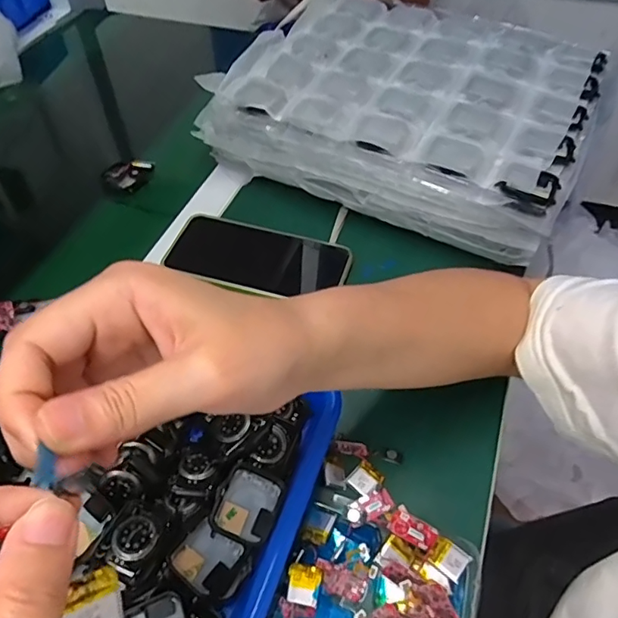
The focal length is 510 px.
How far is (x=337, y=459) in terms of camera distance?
13.73 inches

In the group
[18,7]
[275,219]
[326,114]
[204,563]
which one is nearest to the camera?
[204,563]

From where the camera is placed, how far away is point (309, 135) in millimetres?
459

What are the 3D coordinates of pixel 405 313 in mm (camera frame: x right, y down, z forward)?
(50, 2, 269)

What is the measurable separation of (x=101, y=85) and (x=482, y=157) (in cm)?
71.1

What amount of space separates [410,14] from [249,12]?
0.742 m

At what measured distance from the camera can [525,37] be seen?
517 mm

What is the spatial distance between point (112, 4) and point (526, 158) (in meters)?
1.172

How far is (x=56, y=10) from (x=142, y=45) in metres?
0.126

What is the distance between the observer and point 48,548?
0.427 feet

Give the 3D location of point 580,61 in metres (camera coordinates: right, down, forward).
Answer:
(0.254, -0.231, 0.492)

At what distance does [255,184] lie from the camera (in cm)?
52.4

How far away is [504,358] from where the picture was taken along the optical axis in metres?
0.329

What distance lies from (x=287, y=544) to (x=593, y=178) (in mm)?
1178

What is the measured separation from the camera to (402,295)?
27.8 cm

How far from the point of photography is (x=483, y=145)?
431mm

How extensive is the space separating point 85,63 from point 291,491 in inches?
32.12

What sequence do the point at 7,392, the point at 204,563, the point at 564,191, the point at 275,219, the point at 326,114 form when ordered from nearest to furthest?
the point at 7,392 → the point at 204,563 → the point at 564,191 → the point at 326,114 → the point at 275,219

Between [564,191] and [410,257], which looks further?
[410,257]

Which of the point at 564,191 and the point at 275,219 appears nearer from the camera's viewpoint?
the point at 564,191

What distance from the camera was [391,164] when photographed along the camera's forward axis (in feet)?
1.444

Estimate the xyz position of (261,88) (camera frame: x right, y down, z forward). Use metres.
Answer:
(-0.045, -0.208, 0.487)

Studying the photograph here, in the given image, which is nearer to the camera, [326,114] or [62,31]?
[326,114]
